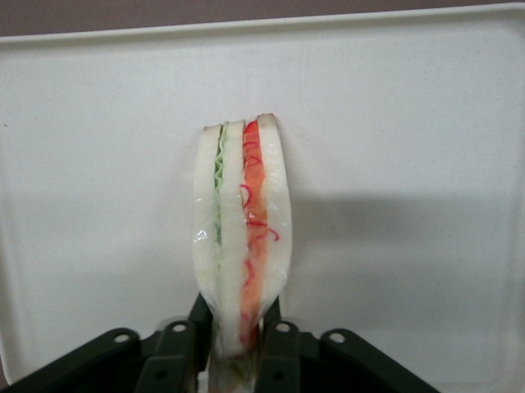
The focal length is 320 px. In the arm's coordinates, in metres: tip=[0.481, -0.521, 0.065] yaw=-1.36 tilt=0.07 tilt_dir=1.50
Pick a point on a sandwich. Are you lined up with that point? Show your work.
Sandwich: pixel (242, 237)
Spot straight below the gripper: (241, 302)
Gap right in the picture ~ 0.003 m
Gap up in the picture ~ 0.040 m
Picture right, in the arm's axes = (cos(yaw), sin(yaw)) = (cos(-1.36), sin(-1.36)) = (0.209, -0.978)
Picture up, in the arm's axes = (-sin(yaw), cos(yaw)) = (0.978, 0.209)
Move = gap right * picture right + gap up * picture up = 0.003 * (0.209, -0.978) + 0.040 * (0.978, 0.209) = (0.040, 0.005) m
Target = tip + move = (0.481, -0.521) + (0.040, 0.005) = (0.521, -0.516) m
Distance to move = sqrt(0.040**2 + 0.005**2) = 0.040 m
Lined up (within 0.02 m)? 0.040 >= 0.02, so no
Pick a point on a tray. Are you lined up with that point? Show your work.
Tray: pixel (410, 123)
Spot straight below the gripper: (241, 302)
Gap right in the picture ~ 0.102 m
Gap up in the picture ~ 0.094 m
Picture right, in the arm's axes = (cos(yaw), sin(yaw)) = (cos(-1.36), sin(-1.36)) = (0.209, -0.978)
Picture up, in the arm's axes = (-sin(yaw), cos(yaw)) = (0.978, 0.209)
Move = gap right * picture right + gap up * picture up = 0.102 * (0.209, -0.978) + 0.094 * (0.978, 0.209) = (0.113, -0.080) m
Target = tip + move = (0.481, -0.521) + (0.113, -0.080) = (0.594, -0.601) m
Distance to move = sqrt(0.113**2 + (-0.080)**2) = 0.138 m
Lined up (within 0.02 m)? 0.138 >= 0.02, so no
